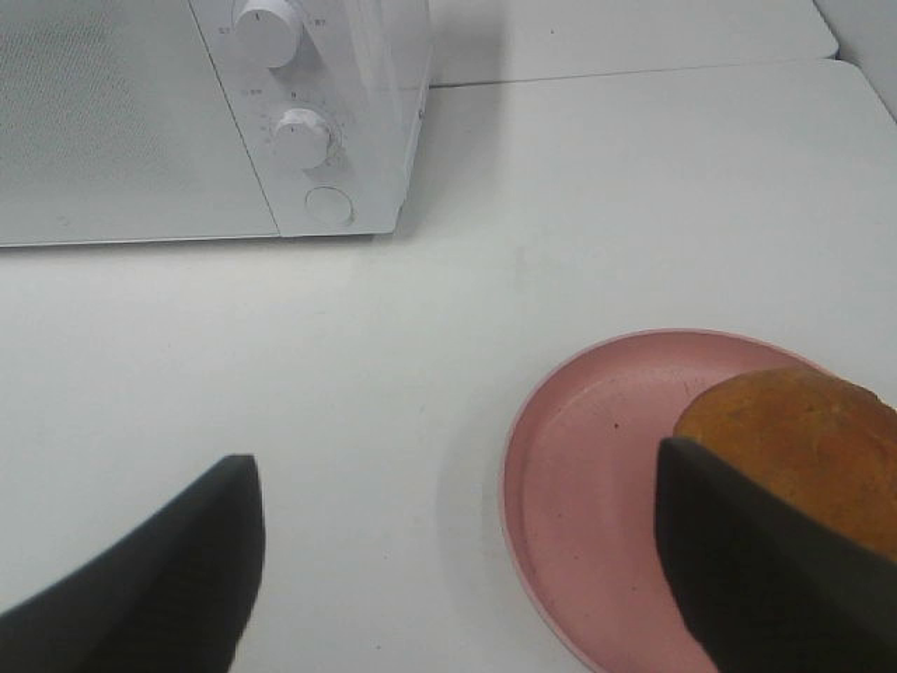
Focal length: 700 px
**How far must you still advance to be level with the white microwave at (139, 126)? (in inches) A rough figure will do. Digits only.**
16

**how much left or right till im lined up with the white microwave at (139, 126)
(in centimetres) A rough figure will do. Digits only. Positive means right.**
-20

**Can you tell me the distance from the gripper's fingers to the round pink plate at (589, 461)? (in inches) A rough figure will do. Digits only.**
12

